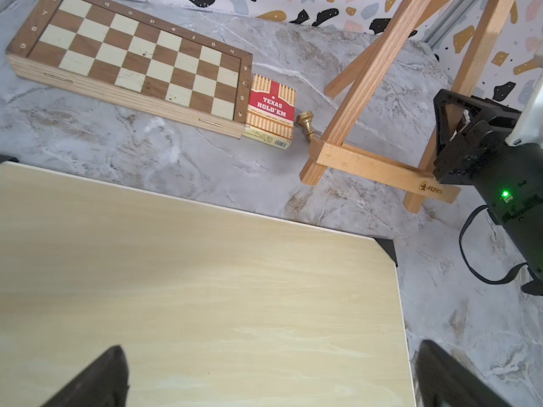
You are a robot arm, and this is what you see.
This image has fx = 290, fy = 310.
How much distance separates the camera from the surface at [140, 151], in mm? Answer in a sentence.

The surface at [140, 151] appears at a camera distance of 309 millimeters.

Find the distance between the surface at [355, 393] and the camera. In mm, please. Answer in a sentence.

Along the camera's viewing axis, the surface at [355, 393] is 292 millimeters out.

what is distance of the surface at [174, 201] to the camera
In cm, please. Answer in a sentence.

The surface at [174, 201] is at a depth of 30.1 centimeters.

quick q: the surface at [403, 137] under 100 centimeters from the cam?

Yes.

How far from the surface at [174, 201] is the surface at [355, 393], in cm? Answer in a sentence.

The straight-line distance between the surface at [355, 393] and the surface at [174, 201] is 25.8 centimeters.

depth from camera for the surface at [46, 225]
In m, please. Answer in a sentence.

The z-distance from the camera to the surface at [46, 225] is 0.252 meters.

